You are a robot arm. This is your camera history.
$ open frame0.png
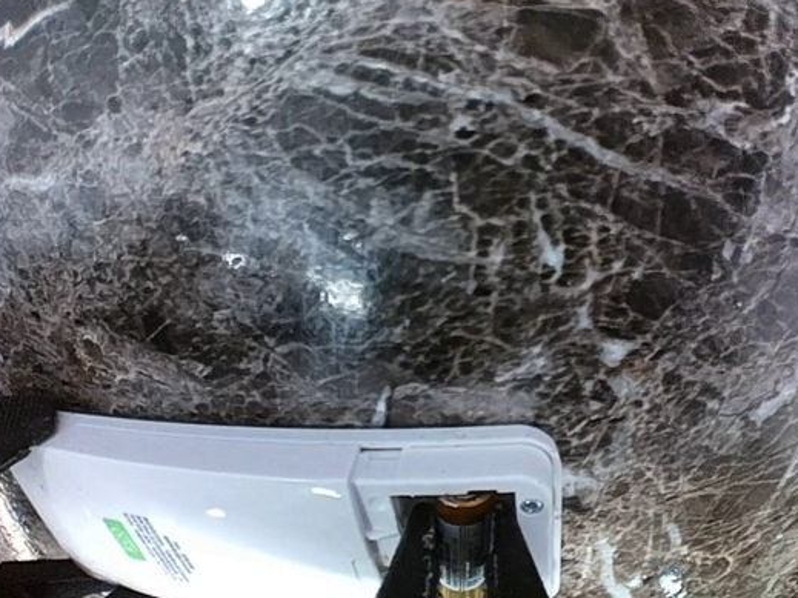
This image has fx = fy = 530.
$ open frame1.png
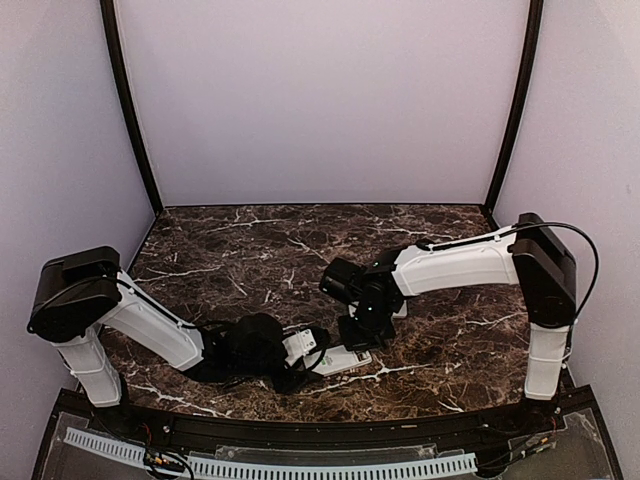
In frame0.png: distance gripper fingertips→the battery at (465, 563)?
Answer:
8 millimeters
